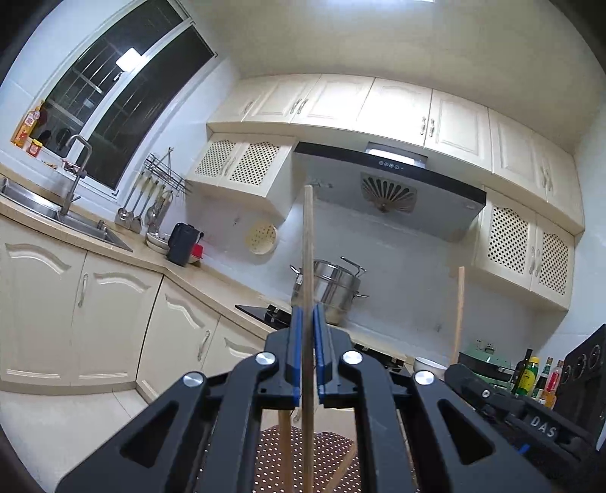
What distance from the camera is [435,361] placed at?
103.2 cm

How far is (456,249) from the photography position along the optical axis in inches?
45.02

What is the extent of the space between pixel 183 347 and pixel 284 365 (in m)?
0.974

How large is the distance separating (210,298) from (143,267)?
357 millimetres

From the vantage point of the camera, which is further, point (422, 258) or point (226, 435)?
point (422, 258)

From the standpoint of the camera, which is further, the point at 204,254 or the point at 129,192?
the point at 204,254

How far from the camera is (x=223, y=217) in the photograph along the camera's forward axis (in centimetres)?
165.8

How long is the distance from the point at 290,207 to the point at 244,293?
613 millimetres

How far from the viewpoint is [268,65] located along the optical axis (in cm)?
132.6

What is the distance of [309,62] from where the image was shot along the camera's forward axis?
1209 mm

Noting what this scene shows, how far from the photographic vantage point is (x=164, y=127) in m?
1.160

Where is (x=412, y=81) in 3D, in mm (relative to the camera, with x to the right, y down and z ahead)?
(669, -1072, 1045)

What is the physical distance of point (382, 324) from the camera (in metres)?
1.178

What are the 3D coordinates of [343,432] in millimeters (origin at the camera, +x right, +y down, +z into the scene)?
(125, 583, 589)

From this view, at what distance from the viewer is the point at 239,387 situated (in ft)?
0.204

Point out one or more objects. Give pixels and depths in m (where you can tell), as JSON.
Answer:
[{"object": "hood", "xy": [390, 189], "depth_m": 1.033}, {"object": "chopstick", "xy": [308, 266]}, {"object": "desk", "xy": [213, 281]}, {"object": "dark kettle", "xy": [182, 243], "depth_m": 1.179}, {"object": "sink", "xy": [57, 213]}, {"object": "tap", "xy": [75, 170]}]

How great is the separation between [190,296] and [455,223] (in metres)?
1.290
